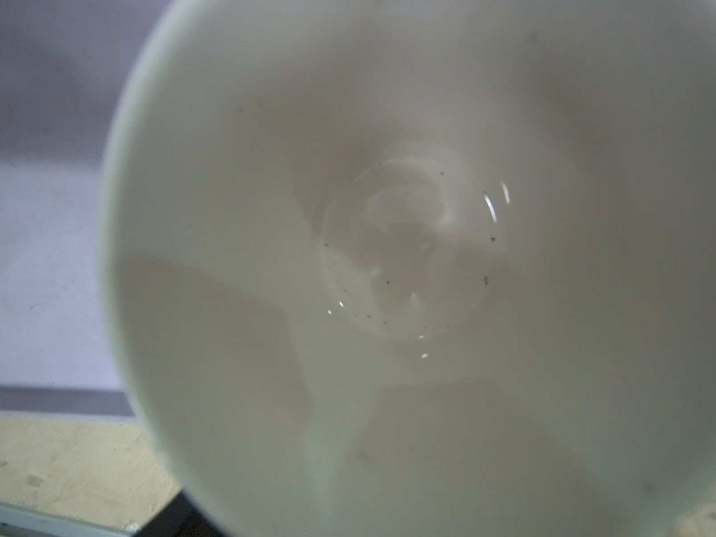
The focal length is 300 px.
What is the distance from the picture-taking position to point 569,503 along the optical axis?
49 mm

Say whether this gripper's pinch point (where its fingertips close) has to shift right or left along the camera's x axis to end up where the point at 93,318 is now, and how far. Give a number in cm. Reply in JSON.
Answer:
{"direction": "left", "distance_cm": 12.5}

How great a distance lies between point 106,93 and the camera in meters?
0.13

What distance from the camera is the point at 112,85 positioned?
0.433 ft

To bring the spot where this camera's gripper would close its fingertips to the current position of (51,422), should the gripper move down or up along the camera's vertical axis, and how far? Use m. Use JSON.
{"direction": "down", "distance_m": 0.022}

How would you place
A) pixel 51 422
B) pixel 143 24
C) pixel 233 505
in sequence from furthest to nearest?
1. pixel 51 422
2. pixel 143 24
3. pixel 233 505

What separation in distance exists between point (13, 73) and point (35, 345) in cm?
11.5

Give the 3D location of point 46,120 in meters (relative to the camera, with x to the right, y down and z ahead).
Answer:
(-0.136, -0.061, 0.138)

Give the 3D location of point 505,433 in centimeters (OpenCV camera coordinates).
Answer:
(3.3, 3.4, 6.6)

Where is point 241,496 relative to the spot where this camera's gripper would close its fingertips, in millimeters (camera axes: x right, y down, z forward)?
(-22, -17, -47)

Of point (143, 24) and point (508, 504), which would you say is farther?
point (143, 24)

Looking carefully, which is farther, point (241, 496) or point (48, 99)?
point (48, 99)

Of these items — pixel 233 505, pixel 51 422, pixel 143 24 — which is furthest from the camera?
pixel 51 422

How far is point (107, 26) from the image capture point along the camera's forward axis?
129 mm

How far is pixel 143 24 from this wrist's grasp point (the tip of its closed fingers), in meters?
0.17

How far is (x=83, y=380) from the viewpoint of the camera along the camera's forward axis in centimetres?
15.0

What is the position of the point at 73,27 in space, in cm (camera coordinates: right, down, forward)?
(-11.9, -9.5, 13.2)

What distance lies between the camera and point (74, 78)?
134 mm

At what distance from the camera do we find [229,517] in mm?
43

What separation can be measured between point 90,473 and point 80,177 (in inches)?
5.31

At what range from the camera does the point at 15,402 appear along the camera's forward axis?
156 mm

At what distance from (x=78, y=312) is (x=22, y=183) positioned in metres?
0.06

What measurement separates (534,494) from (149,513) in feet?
0.61

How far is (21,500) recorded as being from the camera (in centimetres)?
16.7

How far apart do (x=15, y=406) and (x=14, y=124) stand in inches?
4.87

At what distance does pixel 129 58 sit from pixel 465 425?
0.18m
